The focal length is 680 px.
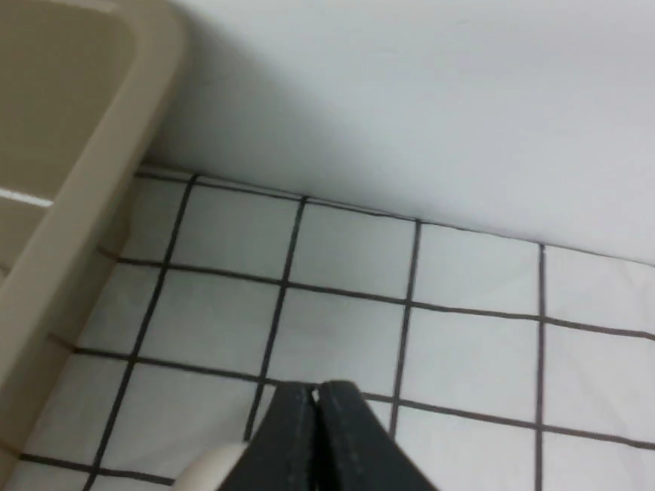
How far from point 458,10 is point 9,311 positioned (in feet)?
0.54

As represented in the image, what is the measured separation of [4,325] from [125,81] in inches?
3.66

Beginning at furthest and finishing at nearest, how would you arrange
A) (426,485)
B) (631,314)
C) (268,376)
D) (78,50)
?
(631,314), (268,376), (78,50), (426,485)

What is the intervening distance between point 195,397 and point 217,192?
0.11 metres

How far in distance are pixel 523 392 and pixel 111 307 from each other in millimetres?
195

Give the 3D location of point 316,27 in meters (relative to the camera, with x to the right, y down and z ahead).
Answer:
(-0.004, -0.078, 0.248)

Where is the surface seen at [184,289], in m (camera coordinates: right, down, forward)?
(-0.069, 0.021, 0.327)

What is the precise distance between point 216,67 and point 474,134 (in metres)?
0.11

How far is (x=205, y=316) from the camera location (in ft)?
1.05

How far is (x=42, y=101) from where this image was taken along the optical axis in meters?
0.28

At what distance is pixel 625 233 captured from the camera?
0.30 meters

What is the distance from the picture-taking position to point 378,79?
259 millimetres

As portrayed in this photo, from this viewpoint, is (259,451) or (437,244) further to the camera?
(437,244)

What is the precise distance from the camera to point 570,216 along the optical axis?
30.3 centimetres

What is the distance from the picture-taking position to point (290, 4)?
0.792ft

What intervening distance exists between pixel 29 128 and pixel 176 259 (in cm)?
9.0

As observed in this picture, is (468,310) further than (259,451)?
Yes

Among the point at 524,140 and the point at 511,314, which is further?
the point at 511,314

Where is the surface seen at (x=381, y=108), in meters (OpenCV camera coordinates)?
(0.021, -0.054, 0.273)

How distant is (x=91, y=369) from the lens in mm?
303

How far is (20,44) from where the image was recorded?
0.847ft

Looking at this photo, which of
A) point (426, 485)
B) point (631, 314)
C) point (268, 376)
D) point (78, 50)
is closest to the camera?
point (426, 485)

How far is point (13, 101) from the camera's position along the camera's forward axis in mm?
281
